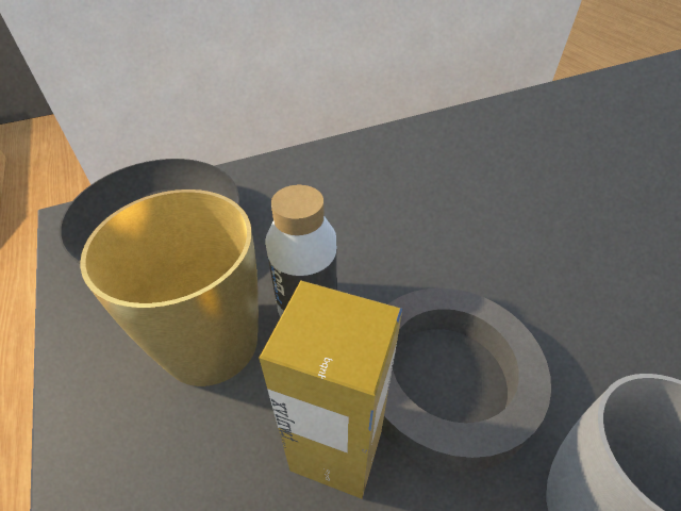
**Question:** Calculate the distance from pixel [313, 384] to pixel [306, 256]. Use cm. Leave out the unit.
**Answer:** 11.3

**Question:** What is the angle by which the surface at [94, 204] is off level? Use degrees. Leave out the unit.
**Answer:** 59

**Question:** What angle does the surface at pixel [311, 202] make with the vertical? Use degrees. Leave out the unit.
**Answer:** 90

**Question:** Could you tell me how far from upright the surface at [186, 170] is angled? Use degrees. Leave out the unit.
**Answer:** 28

